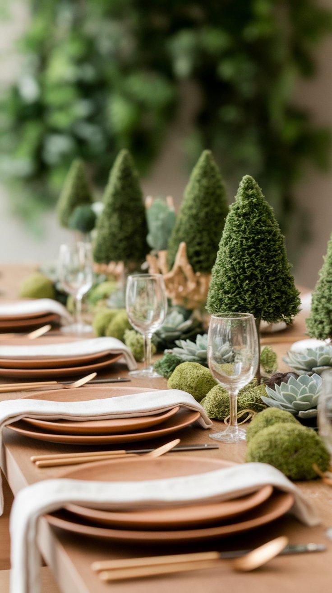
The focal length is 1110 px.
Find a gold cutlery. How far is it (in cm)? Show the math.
Pixel: (185, 562)
Endpoints: (93, 569), (281, 551)
Span in the image = sqrt((281 - 93)^2 + (569 - 551)^2) = 189 px
True span: about 19.7 cm
Distance = focal length * true span / span in the image = 1110 * 19.7 / 189 = 115.7 cm
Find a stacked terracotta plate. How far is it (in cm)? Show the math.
Pixel: (168, 516)
Endpoints: (49, 516), (288, 507)
Span in the image = sqrt((288 - 49)^2 + (516 - 507)^2) = 239 px
True span: about 26.3 cm
Distance = focal length * true span / span in the image = 1110 * 26.3 / 239 = 122.1 cm
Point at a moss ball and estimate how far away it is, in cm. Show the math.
Pixel: (289, 450)
Endpoints: (249, 441), (329, 459)
Span in the image = sqrt((329 - 249)^2 + (459 - 441)^2) = 82 px
True span: about 10.1 cm
Distance = focal length * true span / span in the image = 1110 * 10.1 / 82 = 136.7 cm
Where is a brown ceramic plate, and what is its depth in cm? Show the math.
Pixel: (179, 536)
Endpoints: (51, 524), (291, 505)
Span in the image = sqrt((291 - 51)^2 + (524 - 505)^2) = 241 px
True span: about 25.9 cm
Distance = focal length * true span / span in the image = 1110 * 25.9 / 241 = 119.3 cm
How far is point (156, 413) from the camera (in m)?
1.563
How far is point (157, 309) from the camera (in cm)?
186.2
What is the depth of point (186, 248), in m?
2.344
